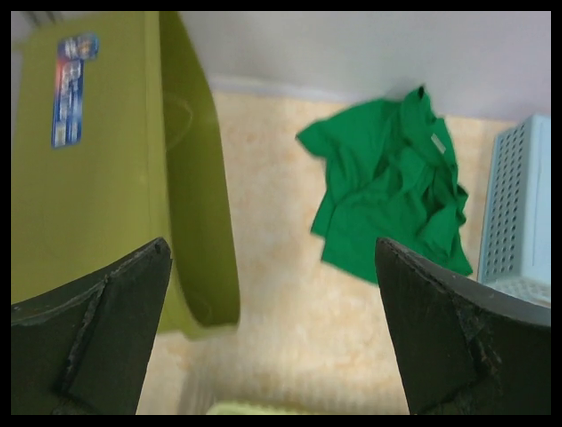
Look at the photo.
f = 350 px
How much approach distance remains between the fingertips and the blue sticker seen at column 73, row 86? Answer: Measured along the approach axis, the fingertips are short of the blue sticker seen at column 73, row 86 by 0.207 m.
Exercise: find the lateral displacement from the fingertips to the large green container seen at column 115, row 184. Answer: Measured sideways from the fingers, the position of the large green container seen at column 115, row 184 is 0.127 m to the left.
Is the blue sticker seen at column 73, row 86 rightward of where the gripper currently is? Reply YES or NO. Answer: NO
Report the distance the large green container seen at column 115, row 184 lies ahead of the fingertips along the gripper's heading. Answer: Looking down the gripper's axis, the fingertips are behind the large green container seen at column 115, row 184 by 0.107 m.
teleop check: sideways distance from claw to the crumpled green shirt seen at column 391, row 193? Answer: The lateral shift required before the jaws line up with the crumpled green shirt seen at column 391, row 193 is 0.177 m to the right.
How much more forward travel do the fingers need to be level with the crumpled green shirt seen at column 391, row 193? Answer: The remaining forward travel before the fingers are even with the crumpled green shirt seen at column 391, row 193 is 0.266 m.
